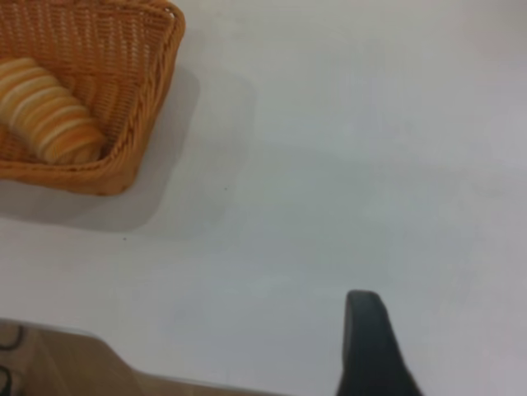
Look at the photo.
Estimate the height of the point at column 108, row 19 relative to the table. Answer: 0.069 m
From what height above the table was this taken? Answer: 0.418 m
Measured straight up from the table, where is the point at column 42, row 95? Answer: 0.057 m
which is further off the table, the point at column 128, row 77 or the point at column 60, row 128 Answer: The point at column 60, row 128
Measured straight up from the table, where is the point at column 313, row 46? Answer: 0.000 m
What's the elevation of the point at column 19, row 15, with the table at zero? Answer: 0.059 m
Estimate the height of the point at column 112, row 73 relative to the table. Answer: 0.018 m
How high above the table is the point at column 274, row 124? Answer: 0.000 m
